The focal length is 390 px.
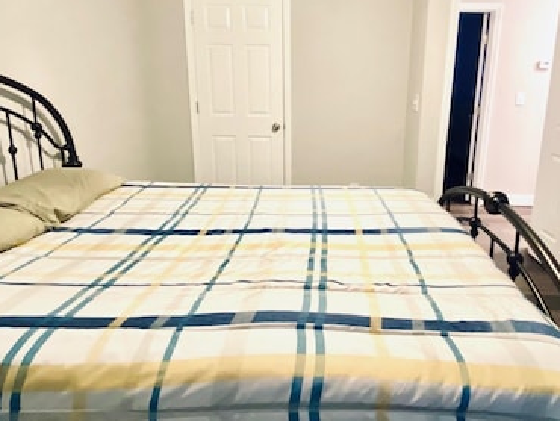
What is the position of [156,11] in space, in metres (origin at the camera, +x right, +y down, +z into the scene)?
(-1.03, -1.71, 3.25)

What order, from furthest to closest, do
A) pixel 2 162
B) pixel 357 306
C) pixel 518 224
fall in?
pixel 2 162
pixel 518 224
pixel 357 306

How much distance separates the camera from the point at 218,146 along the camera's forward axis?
11.7 ft

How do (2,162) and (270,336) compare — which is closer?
(270,336)

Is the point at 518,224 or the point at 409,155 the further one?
the point at 409,155

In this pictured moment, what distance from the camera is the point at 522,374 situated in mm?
808

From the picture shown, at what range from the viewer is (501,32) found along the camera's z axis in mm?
3606

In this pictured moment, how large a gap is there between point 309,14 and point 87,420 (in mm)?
3102

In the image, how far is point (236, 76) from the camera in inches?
131

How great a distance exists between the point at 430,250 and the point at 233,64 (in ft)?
8.46

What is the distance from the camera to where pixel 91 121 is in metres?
2.73

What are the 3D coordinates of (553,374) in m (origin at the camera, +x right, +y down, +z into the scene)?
(0.58, 0.34, 0.80)

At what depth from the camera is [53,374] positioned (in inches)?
36.6

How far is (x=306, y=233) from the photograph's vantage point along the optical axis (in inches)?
61.1

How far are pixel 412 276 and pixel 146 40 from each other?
3126 mm

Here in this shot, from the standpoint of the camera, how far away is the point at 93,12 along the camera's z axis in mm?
2605

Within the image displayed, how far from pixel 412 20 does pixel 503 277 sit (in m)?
2.65

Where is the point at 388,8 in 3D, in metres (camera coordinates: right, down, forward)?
(0.93, -1.73, 3.04)

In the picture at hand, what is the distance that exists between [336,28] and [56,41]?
6.70 ft

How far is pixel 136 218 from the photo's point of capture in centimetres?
180

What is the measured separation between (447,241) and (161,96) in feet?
9.47

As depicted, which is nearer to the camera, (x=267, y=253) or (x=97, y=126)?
(x=267, y=253)

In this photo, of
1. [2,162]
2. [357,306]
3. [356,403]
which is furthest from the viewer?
[2,162]
